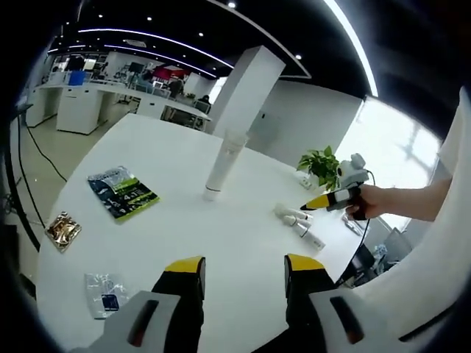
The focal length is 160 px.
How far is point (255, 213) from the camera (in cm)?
45.6
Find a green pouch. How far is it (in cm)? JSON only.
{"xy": [121, 193], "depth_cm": 24.8}
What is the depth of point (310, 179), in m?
1.132
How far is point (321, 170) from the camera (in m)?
1.042
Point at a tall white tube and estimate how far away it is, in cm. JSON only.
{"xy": [224, 163], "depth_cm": 36.0}
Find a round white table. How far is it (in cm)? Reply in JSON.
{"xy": [183, 243], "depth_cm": 24.6}
